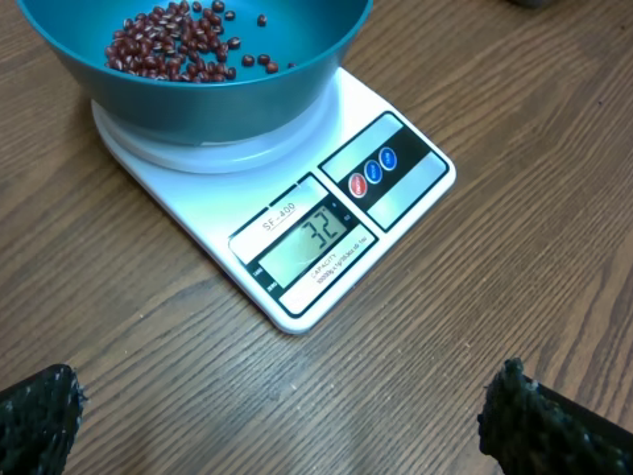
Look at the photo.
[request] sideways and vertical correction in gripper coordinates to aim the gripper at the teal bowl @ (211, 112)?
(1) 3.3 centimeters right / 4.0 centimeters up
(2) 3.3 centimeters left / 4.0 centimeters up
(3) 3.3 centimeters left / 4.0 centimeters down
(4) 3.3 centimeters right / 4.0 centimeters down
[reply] 2
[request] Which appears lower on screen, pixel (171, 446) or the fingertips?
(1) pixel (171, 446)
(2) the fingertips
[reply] 1
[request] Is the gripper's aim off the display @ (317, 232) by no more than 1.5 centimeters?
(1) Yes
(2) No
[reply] 2
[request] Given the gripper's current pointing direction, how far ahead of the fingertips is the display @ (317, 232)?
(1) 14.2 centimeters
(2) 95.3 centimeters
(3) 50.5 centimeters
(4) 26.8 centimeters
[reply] 1
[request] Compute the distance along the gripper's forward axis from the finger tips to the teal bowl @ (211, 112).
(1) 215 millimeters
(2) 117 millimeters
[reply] 2
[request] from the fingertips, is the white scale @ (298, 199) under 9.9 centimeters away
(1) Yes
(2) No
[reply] 2
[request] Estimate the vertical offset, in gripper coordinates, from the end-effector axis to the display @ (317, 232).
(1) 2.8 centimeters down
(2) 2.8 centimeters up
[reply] 1
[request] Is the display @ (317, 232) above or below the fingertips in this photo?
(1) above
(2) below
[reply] 1
